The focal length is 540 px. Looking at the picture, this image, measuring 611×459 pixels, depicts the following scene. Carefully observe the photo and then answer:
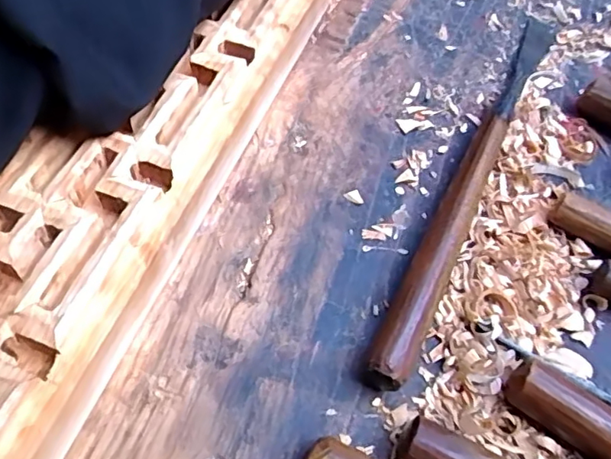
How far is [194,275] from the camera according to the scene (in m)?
0.233

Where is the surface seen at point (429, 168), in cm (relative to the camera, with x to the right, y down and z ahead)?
(6.2, -3.0, 27.3)

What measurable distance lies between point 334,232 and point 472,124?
10.3 centimetres

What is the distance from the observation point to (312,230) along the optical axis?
0.814ft

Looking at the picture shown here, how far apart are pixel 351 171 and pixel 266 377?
109 mm

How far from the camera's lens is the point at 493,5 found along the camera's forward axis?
0.350 m

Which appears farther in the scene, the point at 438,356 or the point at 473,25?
the point at 473,25

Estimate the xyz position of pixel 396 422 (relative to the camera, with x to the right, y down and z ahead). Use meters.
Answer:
(0.034, 0.073, 0.206)

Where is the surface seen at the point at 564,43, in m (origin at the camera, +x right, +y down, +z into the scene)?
(0.159, -0.114, 0.334)

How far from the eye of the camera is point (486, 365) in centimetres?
21.7

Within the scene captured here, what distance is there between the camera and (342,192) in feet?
0.856

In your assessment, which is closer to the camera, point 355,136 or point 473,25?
point 355,136

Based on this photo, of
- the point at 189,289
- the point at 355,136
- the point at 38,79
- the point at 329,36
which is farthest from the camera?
the point at 329,36

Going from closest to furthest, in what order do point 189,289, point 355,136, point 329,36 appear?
point 189,289 → point 355,136 → point 329,36

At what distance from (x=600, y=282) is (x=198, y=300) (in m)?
0.173

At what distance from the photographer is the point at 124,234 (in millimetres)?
208

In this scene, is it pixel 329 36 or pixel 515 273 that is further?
pixel 329 36

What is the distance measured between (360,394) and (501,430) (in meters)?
0.055

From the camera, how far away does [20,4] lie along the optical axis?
0.629 feet

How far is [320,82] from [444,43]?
0.085 metres

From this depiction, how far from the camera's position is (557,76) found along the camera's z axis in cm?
31.7

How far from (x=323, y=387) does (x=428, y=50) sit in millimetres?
210

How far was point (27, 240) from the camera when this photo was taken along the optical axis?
0.206 meters
